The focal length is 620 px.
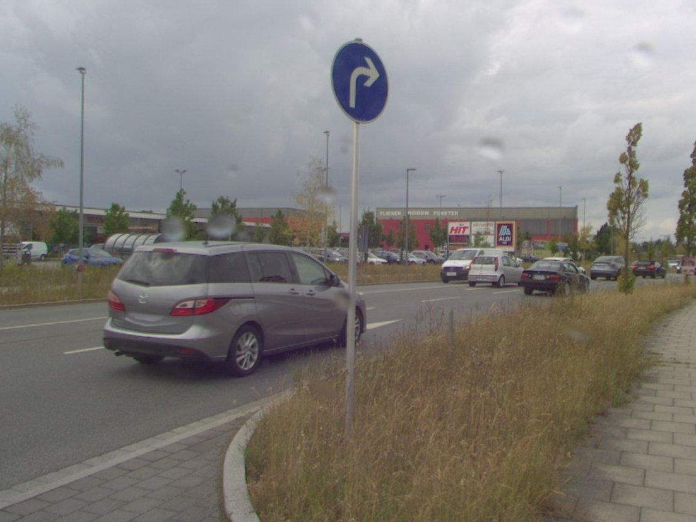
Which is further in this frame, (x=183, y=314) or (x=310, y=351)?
(x=310, y=351)

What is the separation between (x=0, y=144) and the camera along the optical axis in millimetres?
23164

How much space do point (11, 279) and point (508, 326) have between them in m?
18.4

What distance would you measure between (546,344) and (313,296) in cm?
340

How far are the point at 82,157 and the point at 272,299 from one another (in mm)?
28635

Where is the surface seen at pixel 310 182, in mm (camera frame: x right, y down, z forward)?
(-2327, -4765, 38893)

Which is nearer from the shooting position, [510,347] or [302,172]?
[510,347]

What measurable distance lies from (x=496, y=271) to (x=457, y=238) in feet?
117

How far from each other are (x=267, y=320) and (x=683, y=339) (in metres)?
7.57

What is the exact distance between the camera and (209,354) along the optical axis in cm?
706

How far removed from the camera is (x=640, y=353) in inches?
321

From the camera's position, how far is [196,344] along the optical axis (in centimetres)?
701

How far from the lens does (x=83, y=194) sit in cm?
3326

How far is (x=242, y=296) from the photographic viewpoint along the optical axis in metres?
7.57

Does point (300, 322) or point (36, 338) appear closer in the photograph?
point (300, 322)

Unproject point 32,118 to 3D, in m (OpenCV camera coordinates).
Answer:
(-11.99, -5.21, 24.36)

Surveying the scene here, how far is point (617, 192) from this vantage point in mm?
19432

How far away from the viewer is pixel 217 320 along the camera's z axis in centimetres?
722

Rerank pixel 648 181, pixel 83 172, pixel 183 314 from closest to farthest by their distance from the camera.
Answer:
pixel 183 314, pixel 648 181, pixel 83 172

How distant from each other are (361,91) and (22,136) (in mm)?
23073

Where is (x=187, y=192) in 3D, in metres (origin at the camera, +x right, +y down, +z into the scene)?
(-14.18, -5.84, 56.13)

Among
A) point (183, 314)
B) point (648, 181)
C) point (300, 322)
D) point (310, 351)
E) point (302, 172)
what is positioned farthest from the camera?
point (302, 172)

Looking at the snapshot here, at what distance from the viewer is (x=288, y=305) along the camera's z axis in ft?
27.5
